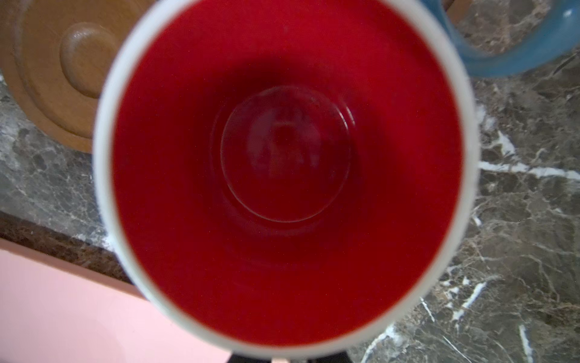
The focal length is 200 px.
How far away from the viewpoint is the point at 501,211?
6.15 inches

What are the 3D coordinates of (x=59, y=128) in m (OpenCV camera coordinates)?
(-0.149, -0.031, 0.131)

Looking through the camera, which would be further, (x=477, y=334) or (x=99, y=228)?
(x=477, y=334)

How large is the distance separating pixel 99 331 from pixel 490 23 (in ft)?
1.180

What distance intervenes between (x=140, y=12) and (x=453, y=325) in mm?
314

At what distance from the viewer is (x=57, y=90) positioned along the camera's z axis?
0.129 metres

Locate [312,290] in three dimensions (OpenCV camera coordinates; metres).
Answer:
(0.008, 0.035, 0.069)

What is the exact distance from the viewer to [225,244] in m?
0.081

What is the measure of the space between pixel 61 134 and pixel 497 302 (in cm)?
34.7

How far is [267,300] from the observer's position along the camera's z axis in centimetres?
6.6

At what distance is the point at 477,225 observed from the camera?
0.158m

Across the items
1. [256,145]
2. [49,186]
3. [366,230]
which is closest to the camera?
[366,230]

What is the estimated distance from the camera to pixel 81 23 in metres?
0.124

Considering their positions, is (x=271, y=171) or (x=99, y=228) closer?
(x=271, y=171)

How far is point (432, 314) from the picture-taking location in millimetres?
171

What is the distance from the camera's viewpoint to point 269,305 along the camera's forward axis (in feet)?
0.210

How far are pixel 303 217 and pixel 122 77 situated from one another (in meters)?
0.102

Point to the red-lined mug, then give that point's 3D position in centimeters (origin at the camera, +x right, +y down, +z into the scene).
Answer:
[285, 175], at (-0.2, -0.2, 12.1)
